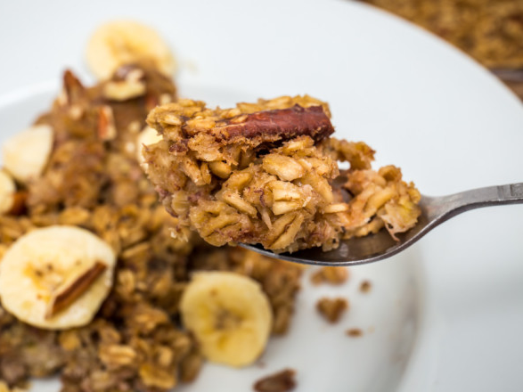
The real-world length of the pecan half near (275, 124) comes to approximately 29 mm.
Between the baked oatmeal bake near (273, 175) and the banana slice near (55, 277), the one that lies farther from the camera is the banana slice.
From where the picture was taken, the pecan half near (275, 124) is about 163 mm away.
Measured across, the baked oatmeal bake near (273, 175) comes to 29 mm.
